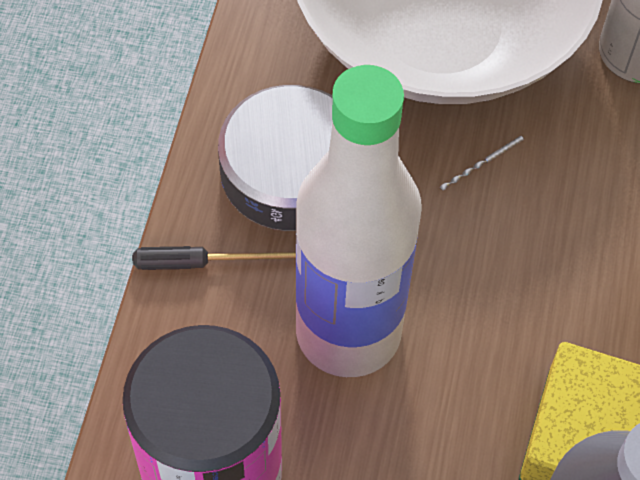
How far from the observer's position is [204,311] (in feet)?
2.615

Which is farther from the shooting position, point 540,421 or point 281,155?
point 281,155

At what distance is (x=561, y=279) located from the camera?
811mm

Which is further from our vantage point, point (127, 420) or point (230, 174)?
point (230, 174)

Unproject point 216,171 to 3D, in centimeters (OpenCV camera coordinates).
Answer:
(-6.2, -4.1, 84.2)

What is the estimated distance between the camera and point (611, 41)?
861 mm

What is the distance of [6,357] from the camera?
1808mm

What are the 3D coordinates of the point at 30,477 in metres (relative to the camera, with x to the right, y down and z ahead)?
(-0.357, 0.293, 1.730)

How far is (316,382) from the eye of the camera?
0.777m

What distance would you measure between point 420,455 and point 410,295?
0.317ft

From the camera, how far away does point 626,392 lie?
736 millimetres

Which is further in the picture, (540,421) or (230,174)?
(230,174)

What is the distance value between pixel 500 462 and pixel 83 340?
1139 millimetres

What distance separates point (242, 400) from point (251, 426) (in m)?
0.014

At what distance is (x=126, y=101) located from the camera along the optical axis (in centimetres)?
200.4

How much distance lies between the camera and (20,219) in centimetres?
190.7

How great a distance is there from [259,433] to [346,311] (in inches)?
3.56
